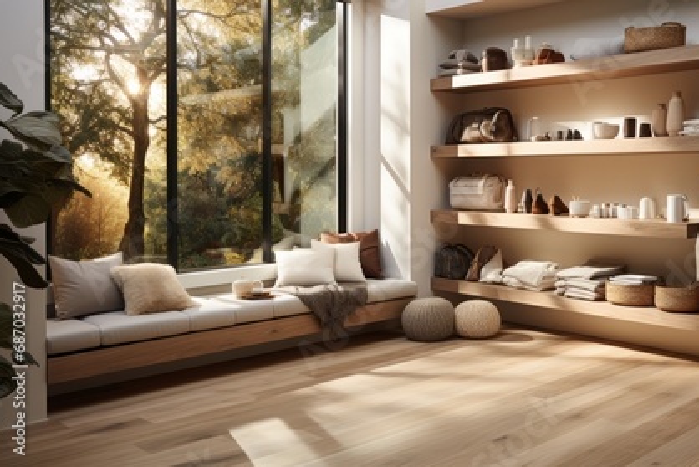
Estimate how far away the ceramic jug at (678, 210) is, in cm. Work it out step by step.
Opposite edges: (676, 193), (676, 222)
True size ≈ 18.5 cm
Size in pixels = 222 - 193 = 29 px
Focal length ≈ 760 px
Depth = focal length × true size / size in pixels = 760 × 18.5 / 29 = 484.8 cm
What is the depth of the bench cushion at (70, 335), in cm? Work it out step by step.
Opposite edges: (46, 337), (100, 337)
True size ≈ 29.6 cm
Size in pixels = 100 - 46 = 54 px
Depth = focal length × true size / size in pixels = 760 × 29.6 / 54 = 416.6 cm
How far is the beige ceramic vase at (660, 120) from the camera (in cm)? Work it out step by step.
Opposite edges: (658, 103), (659, 136)
True size ≈ 22.2 cm
Size in pixels = √((659 - 658)² + (136 - 103)²) = 33 px
Depth = focal length × true size / size in pixels = 760 × 22.2 / 33 = 511.3 cm
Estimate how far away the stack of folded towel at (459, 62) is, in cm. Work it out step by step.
Opposite edges: (438, 64), (479, 59)
True size ≈ 33.3 cm
Size in pixels = √((479 - 438)² + (64 - 59)²) = 41 px
Depth = focal length × true size / size in pixels = 760 × 33.3 / 41 = 617.3 cm
